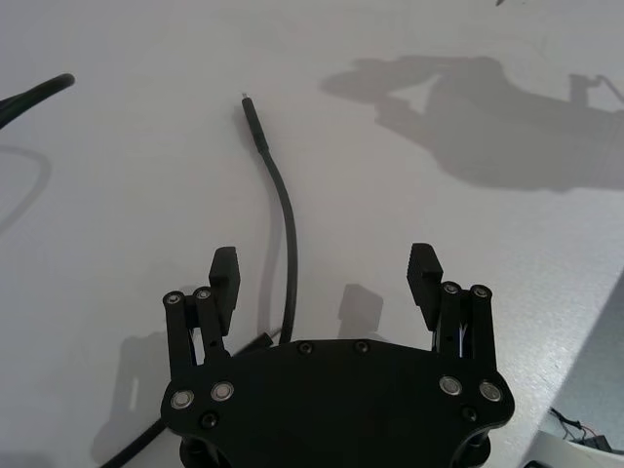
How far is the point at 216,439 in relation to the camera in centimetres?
8.8

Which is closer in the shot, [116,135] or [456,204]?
[456,204]

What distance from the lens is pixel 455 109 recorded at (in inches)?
9.61

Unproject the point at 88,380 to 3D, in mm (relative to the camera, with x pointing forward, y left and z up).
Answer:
(168, 99, -63)

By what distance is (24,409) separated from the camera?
0.532ft

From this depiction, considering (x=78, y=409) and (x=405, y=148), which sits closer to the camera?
(x=78, y=409)

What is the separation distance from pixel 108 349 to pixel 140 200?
0.081 metres

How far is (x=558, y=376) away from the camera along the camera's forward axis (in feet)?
0.551

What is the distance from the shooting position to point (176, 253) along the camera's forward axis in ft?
0.646

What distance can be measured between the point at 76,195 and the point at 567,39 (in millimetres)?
346

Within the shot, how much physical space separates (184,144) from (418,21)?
198 millimetres

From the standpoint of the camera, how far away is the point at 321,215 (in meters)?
0.207

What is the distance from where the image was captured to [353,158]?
0.740ft

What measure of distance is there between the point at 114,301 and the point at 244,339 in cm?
6.7

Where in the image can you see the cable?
[287,220]

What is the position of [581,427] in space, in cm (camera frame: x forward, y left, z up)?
(74.1, -52.3, -36.8)

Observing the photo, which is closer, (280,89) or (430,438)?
(430,438)

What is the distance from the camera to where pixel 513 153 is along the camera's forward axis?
0.746ft
